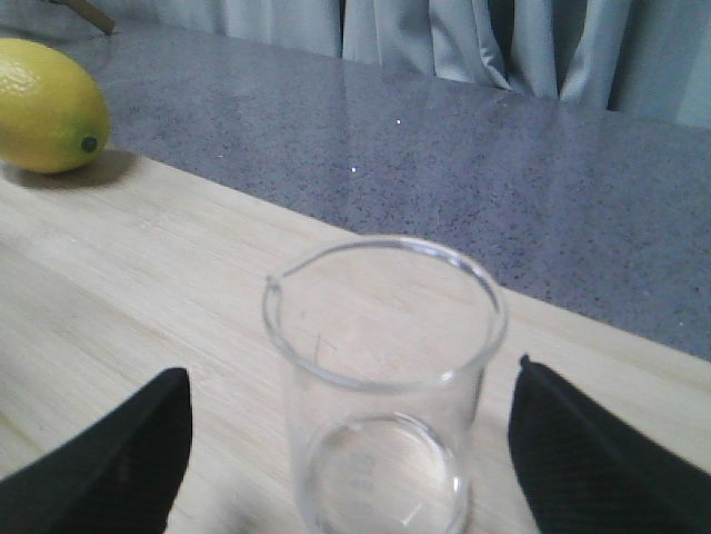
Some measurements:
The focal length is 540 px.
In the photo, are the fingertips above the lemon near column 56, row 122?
No

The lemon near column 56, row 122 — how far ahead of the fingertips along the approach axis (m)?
0.172 m

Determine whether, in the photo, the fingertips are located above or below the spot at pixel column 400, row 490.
Above

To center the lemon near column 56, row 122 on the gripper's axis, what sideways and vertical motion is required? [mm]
Left: 144 mm; up: 38 mm

